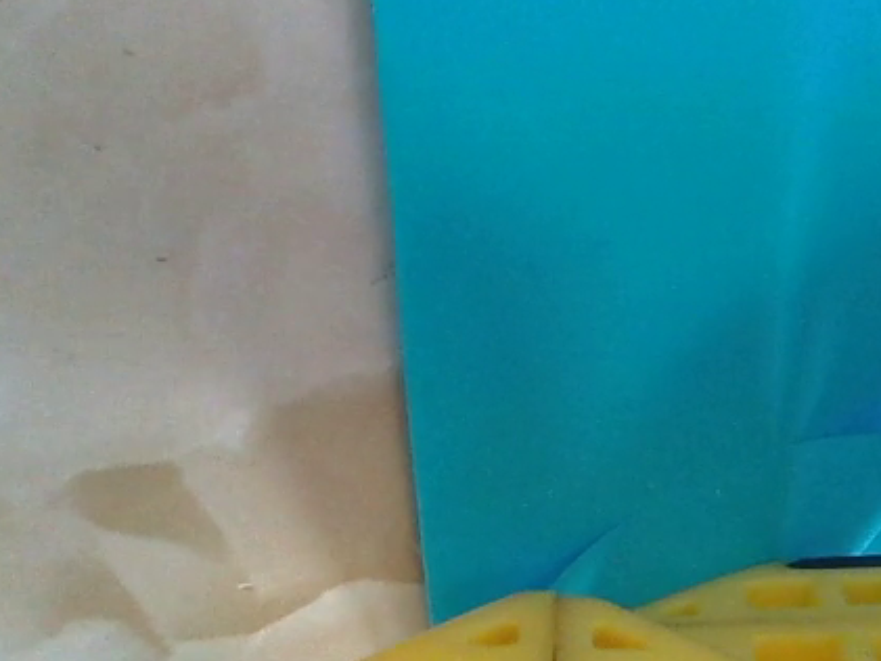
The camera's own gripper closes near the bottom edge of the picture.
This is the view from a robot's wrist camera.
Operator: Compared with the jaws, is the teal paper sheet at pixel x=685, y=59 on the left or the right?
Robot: right
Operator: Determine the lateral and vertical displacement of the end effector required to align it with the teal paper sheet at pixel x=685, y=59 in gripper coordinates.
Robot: right: 14 millimeters / up: 59 millimeters
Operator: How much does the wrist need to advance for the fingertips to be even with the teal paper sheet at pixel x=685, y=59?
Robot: 28 millimeters
